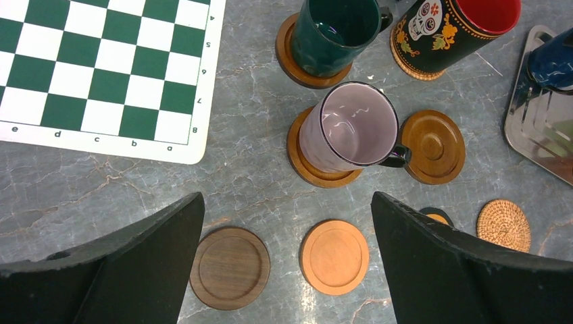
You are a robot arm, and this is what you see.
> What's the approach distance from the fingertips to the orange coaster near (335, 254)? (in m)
roughly 0.061 m
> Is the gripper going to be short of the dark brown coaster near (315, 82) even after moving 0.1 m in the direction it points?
yes
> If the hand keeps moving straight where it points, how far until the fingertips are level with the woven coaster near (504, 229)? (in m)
roughly 0.117 m
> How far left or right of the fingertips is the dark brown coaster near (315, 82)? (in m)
right: 0.034 m
